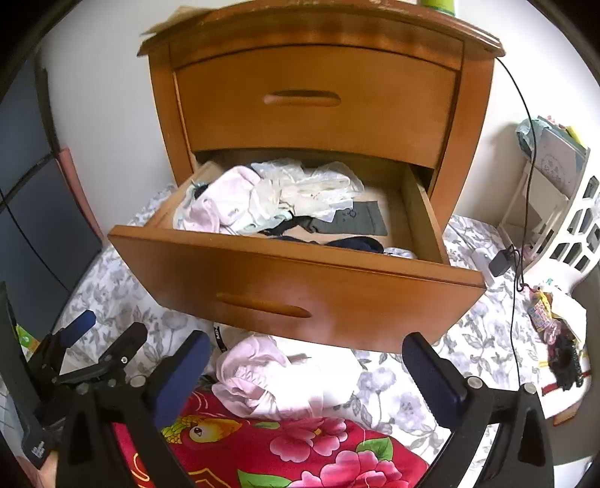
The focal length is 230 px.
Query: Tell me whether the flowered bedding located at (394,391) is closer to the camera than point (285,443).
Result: no
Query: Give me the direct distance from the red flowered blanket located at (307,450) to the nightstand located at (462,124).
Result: 15.6 inches
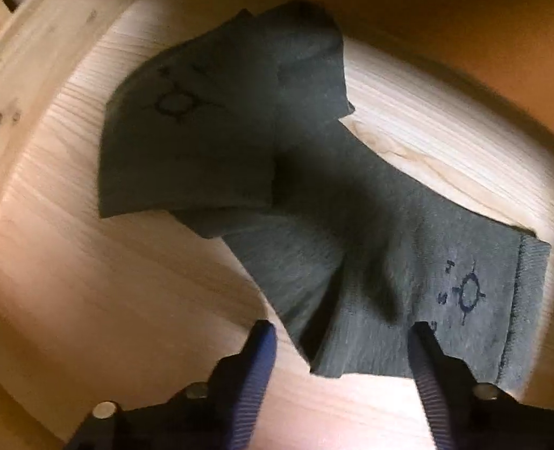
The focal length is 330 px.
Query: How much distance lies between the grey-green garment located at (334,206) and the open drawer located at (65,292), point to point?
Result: 5.3 inches
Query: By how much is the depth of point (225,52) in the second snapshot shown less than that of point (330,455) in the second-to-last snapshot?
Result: 1.4 inches
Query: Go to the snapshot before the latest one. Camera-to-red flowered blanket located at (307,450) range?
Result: 6.2 inches
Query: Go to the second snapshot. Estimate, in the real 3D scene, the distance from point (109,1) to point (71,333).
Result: 7.4 inches
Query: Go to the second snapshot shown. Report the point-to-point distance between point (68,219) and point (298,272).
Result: 4.7 inches
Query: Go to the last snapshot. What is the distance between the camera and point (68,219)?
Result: 5.7 inches
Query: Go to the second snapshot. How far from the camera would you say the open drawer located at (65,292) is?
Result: 5.4 inches
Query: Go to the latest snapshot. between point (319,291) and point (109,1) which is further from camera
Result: point (109,1)
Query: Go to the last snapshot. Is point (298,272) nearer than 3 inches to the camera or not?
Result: no
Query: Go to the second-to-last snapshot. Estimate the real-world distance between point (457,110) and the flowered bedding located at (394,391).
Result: 16.7 inches
